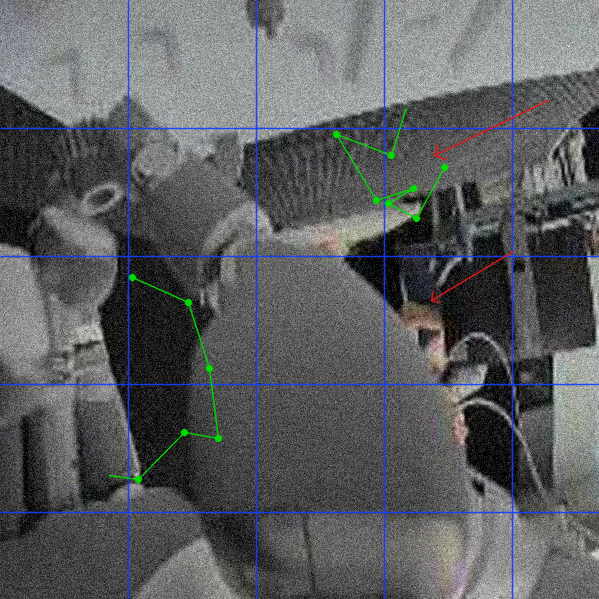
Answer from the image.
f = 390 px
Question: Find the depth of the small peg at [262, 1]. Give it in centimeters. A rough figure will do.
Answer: 12 centimeters

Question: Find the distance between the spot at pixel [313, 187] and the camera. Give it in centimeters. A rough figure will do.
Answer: 48 centimeters

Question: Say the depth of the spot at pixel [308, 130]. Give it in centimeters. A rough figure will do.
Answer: 29 centimeters

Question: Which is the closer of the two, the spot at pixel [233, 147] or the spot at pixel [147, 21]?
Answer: the spot at pixel [147, 21]

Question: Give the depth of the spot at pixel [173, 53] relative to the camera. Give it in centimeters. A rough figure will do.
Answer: 13 centimeters

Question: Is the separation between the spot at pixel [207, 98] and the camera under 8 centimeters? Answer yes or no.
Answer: no

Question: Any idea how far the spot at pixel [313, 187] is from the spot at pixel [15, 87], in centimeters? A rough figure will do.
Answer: 38 centimeters

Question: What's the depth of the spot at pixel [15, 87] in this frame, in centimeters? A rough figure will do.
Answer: 12 centimeters

